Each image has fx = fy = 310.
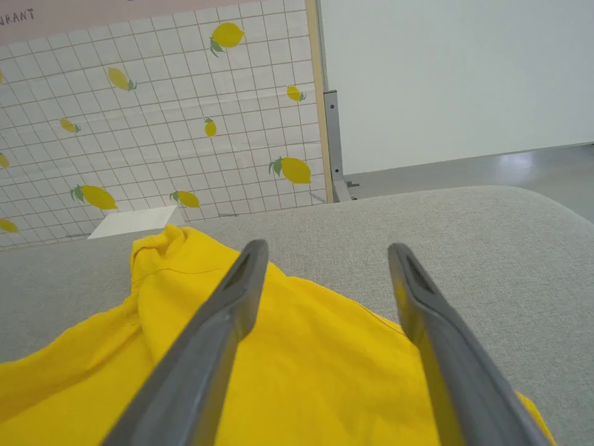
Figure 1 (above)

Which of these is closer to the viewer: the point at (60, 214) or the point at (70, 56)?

The point at (70, 56), I think.

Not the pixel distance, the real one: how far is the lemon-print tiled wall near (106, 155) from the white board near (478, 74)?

Straight line: 1.094 metres.

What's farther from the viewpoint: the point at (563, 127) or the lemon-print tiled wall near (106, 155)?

The point at (563, 127) is further away.

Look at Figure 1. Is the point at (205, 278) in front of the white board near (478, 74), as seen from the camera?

yes

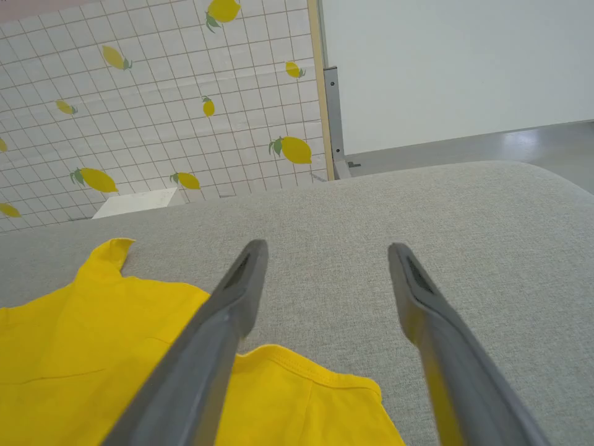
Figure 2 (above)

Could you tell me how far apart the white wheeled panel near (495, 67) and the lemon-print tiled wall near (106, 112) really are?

Close to 1.106 metres.

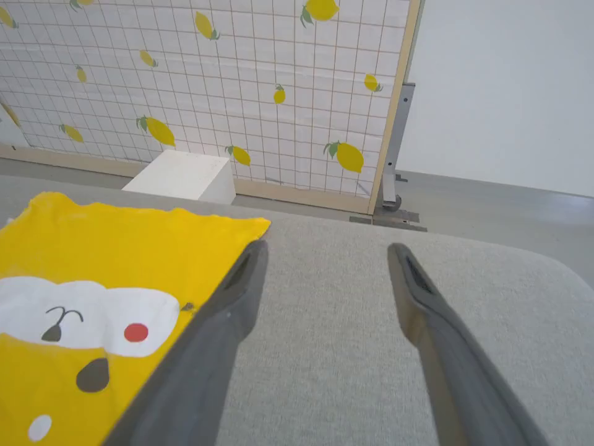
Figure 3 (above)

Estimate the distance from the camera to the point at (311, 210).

That's 0.982 metres.

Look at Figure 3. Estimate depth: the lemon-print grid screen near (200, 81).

I'd estimate 0.807 metres.

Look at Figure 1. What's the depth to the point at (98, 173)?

Around 0.865 metres.

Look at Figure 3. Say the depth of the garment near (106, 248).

I'd say 0.374 metres.

